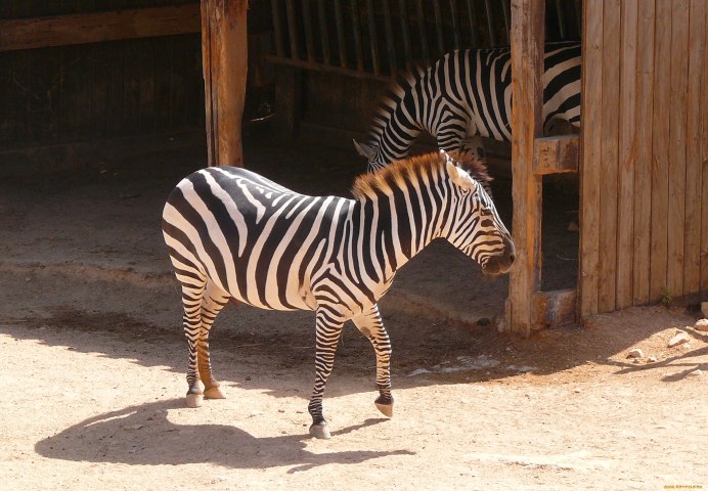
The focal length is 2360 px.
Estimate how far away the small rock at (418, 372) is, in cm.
1543.0
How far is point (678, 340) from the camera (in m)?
15.687
